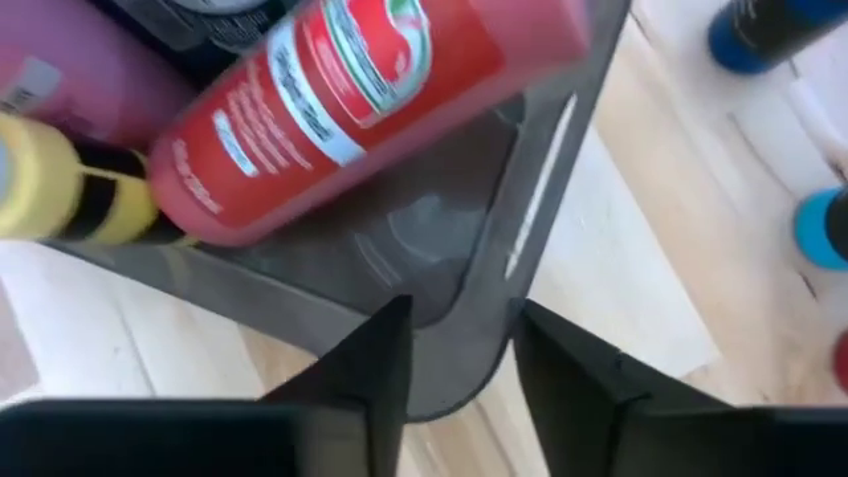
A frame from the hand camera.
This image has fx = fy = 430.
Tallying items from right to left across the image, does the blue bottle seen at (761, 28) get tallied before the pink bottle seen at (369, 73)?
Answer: yes
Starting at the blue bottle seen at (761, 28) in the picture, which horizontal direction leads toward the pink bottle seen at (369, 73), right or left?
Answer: left
